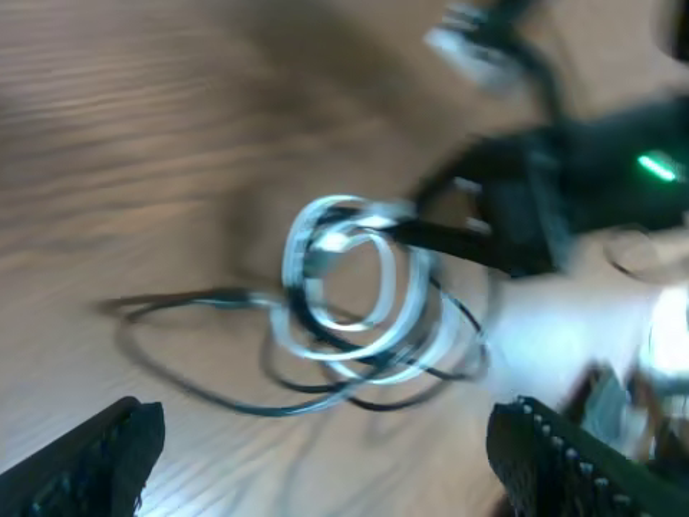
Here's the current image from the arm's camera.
How far is the point at x=676, y=200 from where the picture was taken? A rough figure will do. 18 cm
How far is the point at x=184, y=188 from where the picture was taken? A rough figure will do. 33 cm
How far is the point at x=287, y=486 from where the picture was taken? A rough figure will do. 33 cm
How far is the point at x=20, y=481 from where the picture was taken? A rough figure will do. 6 cm
